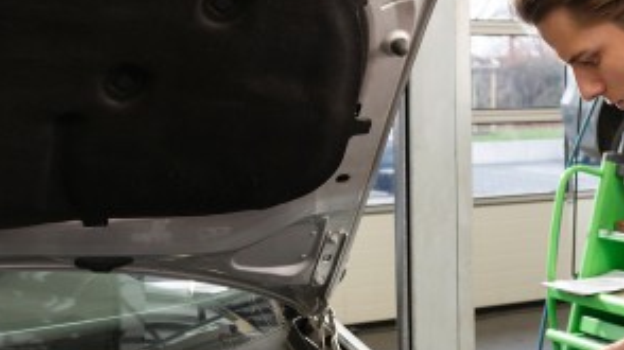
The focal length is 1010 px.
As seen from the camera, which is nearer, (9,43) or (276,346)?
(9,43)

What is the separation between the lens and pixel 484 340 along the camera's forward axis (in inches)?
228

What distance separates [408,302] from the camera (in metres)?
2.89

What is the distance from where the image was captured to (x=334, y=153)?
1.93m

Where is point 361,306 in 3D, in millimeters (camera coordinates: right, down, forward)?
(297, 773, 5974)

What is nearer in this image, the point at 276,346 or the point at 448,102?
the point at 276,346

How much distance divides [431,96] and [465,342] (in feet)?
2.51

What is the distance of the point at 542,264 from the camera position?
654cm

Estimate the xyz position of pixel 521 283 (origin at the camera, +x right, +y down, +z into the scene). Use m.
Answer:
(1.36, 0.70, 6.51)

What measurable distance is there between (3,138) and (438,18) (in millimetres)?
1391

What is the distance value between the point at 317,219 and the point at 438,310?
98 cm

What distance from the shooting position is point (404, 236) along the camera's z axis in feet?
9.40

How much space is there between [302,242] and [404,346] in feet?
3.33

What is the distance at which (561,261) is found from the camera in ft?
21.6

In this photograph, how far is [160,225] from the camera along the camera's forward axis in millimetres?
2007

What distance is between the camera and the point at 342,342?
7.26ft

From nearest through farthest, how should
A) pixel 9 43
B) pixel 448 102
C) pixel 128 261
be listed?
pixel 9 43 < pixel 128 261 < pixel 448 102

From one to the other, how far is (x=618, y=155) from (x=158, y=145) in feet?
7.17

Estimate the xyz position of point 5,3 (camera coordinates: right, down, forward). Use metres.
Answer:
(-0.45, -0.26, 1.53)

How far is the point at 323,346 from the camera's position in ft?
7.18

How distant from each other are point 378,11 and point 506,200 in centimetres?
487

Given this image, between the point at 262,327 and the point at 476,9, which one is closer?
the point at 262,327

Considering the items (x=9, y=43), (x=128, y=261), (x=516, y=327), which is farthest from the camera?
(x=516, y=327)
